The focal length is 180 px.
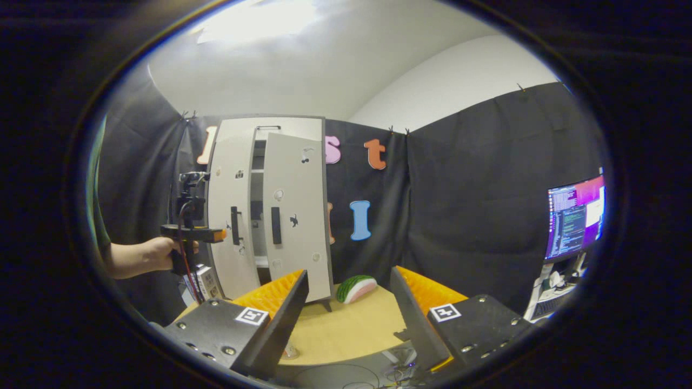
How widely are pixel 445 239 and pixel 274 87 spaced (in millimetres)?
2691

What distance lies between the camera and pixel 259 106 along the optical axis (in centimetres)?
205.8

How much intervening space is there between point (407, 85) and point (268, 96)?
1.866m

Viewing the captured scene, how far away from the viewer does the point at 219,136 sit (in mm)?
584

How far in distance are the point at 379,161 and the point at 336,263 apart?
908 millimetres

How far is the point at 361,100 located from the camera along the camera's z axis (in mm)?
2292

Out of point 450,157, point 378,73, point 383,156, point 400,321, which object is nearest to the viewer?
point 400,321

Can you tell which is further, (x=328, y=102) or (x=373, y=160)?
(x=328, y=102)

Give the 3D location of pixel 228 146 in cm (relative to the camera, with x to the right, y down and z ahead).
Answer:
(-51.2, -25.6, 59.2)

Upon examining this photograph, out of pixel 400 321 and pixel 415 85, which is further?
pixel 415 85

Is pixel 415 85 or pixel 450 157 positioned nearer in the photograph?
pixel 450 157

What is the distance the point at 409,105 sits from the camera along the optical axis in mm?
1562

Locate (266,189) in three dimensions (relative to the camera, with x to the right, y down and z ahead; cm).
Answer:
(-32.4, -4.2, 64.5)

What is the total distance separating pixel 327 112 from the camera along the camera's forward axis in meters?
2.547

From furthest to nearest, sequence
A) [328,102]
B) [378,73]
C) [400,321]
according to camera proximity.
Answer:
1. [328,102]
2. [378,73]
3. [400,321]

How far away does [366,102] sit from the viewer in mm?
2338

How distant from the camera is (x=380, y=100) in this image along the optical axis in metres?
2.009

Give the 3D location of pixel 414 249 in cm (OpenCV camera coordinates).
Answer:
(53.8, 46.5, 125.8)

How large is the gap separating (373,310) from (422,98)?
6.821ft

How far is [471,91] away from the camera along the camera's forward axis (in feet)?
2.941

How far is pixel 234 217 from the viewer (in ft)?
1.730

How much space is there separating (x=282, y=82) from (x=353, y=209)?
2053 millimetres

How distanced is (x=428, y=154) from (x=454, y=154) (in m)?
0.234
